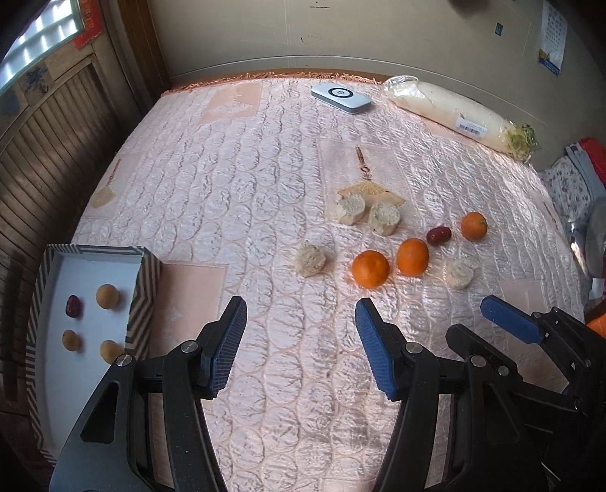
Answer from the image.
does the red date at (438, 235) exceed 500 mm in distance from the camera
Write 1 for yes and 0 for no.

0

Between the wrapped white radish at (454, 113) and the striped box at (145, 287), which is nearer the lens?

the striped box

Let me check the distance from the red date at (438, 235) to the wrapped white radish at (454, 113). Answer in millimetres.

approximately 248 mm

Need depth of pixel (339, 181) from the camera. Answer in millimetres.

approximately 256 mm

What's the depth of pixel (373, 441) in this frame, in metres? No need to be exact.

approximately 0.14 m

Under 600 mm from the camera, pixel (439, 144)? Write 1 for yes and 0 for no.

1

